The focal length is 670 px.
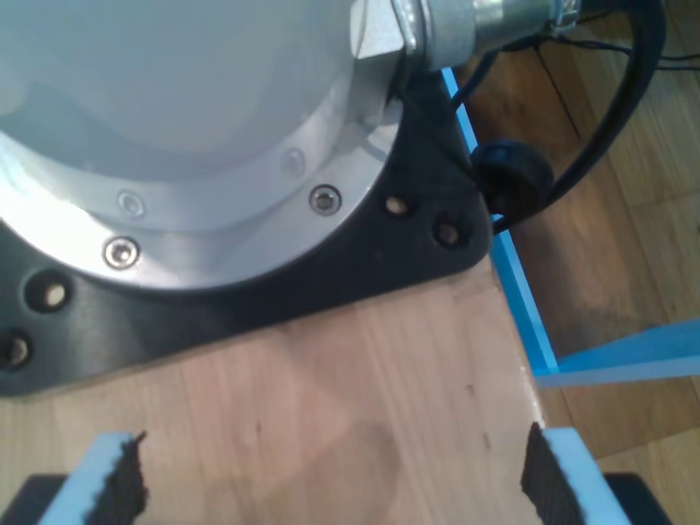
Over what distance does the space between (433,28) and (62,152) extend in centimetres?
9.3

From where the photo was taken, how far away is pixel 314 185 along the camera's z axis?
147mm

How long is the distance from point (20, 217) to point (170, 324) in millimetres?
46

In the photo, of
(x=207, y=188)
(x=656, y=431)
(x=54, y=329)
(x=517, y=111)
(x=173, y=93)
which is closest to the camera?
(x=173, y=93)

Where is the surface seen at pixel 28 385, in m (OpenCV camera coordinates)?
(-0.083, 0.030, 0.173)

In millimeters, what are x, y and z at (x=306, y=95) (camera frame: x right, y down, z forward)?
(-7, -26, 103)

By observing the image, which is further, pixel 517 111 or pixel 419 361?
pixel 517 111

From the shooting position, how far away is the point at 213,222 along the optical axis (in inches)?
5.22

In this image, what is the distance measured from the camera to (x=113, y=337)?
179mm

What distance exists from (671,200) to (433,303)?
102.7cm

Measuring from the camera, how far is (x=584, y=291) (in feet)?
3.43

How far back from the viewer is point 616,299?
104.8cm

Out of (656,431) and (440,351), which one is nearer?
(440,351)

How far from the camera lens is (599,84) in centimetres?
115.9

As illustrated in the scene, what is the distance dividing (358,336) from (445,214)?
0.04 meters

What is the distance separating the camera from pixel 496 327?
0.634ft

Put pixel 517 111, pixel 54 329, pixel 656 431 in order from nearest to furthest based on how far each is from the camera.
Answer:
1. pixel 54 329
2. pixel 656 431
3. pixel 517 111

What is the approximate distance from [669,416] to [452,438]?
961 mm

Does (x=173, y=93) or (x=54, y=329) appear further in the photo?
(x=54, y=329)

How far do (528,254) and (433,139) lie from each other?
35.10 inches

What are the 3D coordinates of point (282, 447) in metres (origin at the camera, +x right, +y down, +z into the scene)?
(-0.019, 0.049, 0.182)

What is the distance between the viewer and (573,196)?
3.518 ft

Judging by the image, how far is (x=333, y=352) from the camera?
0.616 feet
